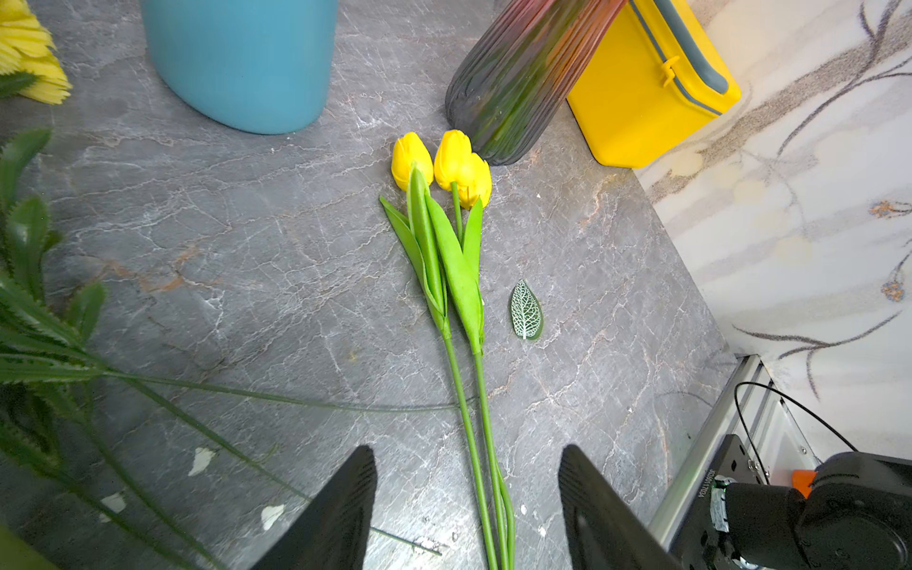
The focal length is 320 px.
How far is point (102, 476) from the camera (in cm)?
13.0
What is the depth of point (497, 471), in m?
0.21
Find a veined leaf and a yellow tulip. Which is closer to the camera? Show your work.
Veined leaf: at (527, 315), depth: about 28.7 cm
Yellow tulip: at (410, 151), depth: about 24.5 cm
Depths: 24.5 < 28.7
Closer: yellow tulip
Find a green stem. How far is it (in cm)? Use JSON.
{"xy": [448, 341], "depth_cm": 22.9}
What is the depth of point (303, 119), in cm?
21.8
